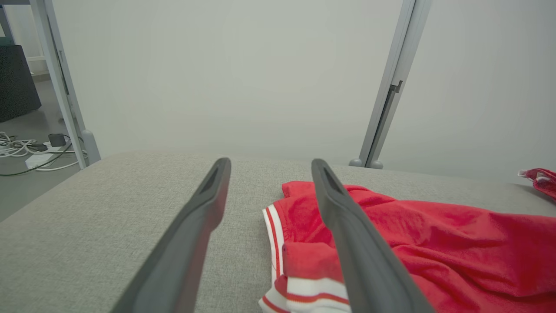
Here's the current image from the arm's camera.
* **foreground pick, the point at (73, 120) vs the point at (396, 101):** the point at (396, 101)
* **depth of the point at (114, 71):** 66.6cm
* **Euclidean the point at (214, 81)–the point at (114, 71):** 32.9cm
